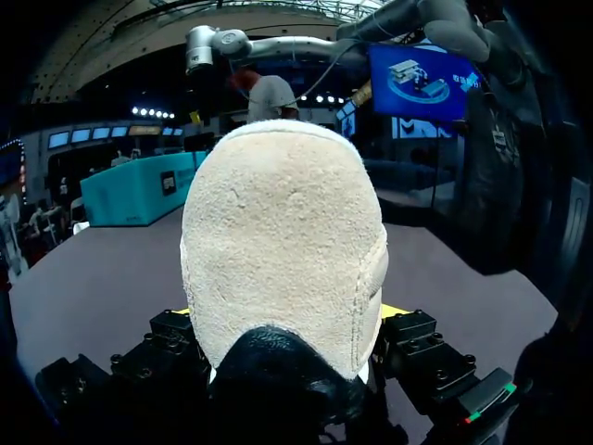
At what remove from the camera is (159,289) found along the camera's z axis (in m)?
0.158

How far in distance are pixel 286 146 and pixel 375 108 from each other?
61.22 inches

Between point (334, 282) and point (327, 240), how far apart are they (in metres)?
0.012

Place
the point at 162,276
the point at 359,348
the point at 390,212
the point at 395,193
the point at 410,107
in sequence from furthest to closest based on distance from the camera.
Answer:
the point at 410,107, the point at 395,193, the point at 390,212, the point at 162,276, the point at 359,348

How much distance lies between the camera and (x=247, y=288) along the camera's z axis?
0.168ft

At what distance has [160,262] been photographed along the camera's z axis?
205 mm

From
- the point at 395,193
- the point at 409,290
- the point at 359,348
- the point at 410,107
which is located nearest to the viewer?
the point at 359,348

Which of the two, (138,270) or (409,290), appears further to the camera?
(138,270)

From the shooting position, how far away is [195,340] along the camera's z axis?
63 millimetres

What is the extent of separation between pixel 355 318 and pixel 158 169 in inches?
18.32

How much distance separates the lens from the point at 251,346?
0.151 ft

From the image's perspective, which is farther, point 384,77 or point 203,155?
point 384,77

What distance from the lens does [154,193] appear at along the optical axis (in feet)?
1.122

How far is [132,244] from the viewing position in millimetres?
249

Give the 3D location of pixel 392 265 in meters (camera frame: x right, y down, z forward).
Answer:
(0.108, 0.043, 0.197)

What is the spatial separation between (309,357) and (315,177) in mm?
49

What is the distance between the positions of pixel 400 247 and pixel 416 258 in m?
0.031

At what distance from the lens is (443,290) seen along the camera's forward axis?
14.6 cm

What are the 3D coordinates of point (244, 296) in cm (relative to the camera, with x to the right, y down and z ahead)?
(-1.4, 1.9, 5.1)

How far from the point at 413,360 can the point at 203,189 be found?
87 mm

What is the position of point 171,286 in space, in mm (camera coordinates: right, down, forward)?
(-125, 61, 165)

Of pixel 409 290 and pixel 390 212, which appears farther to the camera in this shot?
pixel 390 212

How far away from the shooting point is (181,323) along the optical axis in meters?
0.066
